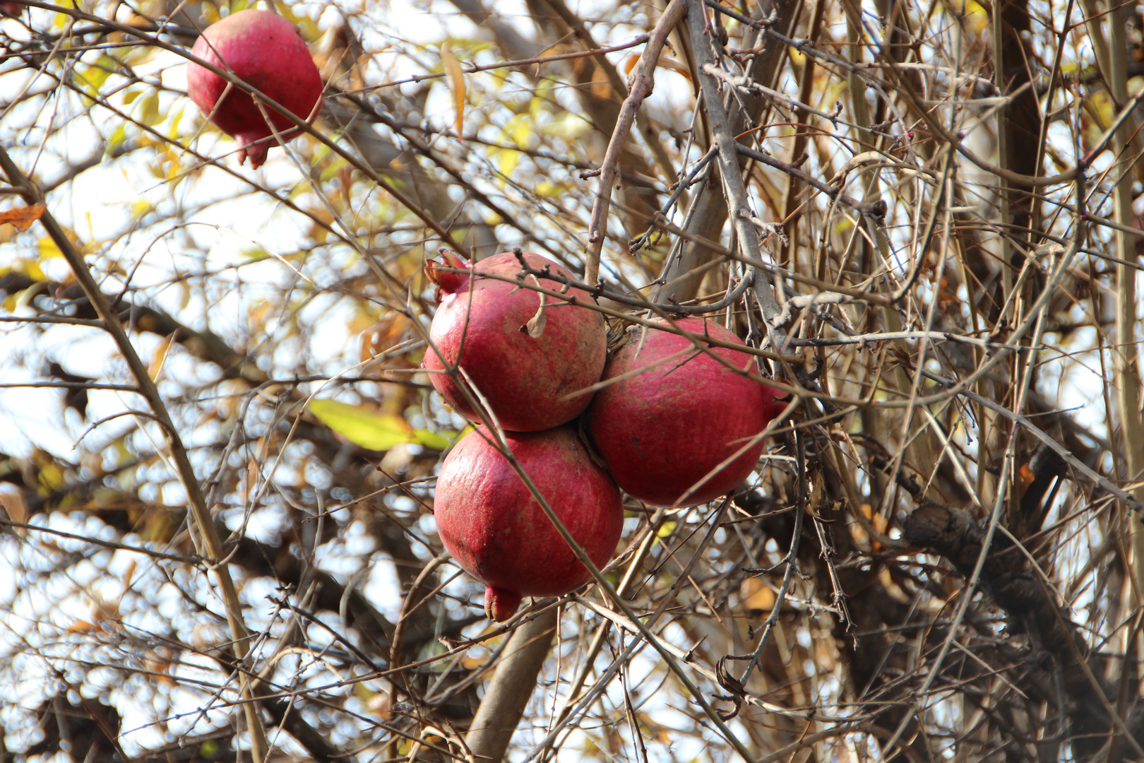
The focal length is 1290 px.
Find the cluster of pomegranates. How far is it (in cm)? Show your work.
Location: (540, 405)
Edges: (454, 446), (773, 412)
Size in pixels = √((773 − 454)² + (446 − 412)²) = 321 px
Real size ≈ 14.7 cm
Depth = focal length × real size ÷ size in pixels = 1290 × 14.7 ÷ 321 = 59.1 cm
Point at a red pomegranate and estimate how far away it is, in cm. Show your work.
Location: (518, 518)
Edges: (436, 500), (619, 530)
Size in pixels = √((619 − 436)² + (530 − 500)²) = 185 px
Real size ≈ 8.6 cm
Depth = focal length × real size ÷ size in pixels = 1290 × 8.6 ÷ 185 = 60.0 cm
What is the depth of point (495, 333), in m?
0.569
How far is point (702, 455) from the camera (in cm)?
58.9
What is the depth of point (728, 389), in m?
0.590
